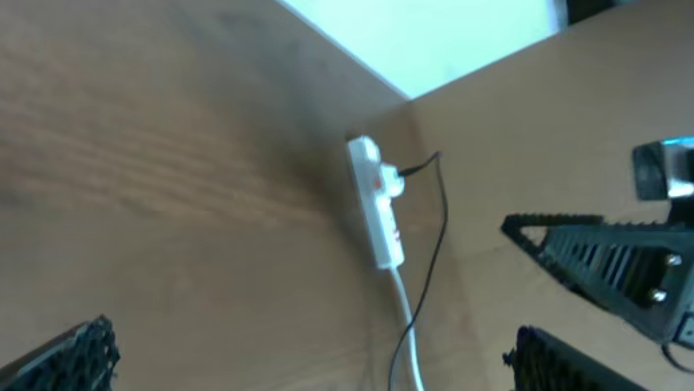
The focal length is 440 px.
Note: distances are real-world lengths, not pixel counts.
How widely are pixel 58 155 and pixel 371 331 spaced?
17.06 inches

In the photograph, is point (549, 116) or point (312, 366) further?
point (549, 116)

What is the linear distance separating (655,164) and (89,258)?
38.9 cm

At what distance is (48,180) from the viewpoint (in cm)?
27.1

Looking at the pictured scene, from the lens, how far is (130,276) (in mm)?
301

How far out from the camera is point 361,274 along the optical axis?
61.4cm

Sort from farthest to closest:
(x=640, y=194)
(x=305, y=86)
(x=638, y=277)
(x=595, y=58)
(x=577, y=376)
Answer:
(x=595, y=58), (x=305, y=86), (x=640, y=194), (x=638, y=277), (x=577, y=376)

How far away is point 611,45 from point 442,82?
0.357 meters

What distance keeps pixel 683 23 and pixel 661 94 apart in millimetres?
142

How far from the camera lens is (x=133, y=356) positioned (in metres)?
0.285

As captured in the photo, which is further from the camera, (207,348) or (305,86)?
(305,86)

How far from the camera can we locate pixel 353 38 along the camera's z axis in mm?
814

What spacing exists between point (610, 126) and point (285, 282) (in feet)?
2.567

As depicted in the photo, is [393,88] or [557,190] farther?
[393,88]

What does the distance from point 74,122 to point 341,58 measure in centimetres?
58.0

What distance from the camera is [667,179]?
29.9 cm

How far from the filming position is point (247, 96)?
0.501 m

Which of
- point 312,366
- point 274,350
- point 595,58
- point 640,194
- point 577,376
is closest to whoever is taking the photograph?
point 577,376

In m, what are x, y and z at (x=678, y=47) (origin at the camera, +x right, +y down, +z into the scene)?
(0.635, -0.284, 0.866)

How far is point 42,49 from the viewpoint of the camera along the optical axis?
0.293 meters

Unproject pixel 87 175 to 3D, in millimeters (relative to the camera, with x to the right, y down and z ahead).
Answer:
(-182, -14, 295)

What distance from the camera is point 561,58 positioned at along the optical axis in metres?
0.971

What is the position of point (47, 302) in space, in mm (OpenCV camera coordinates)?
(-179, 64, 249)
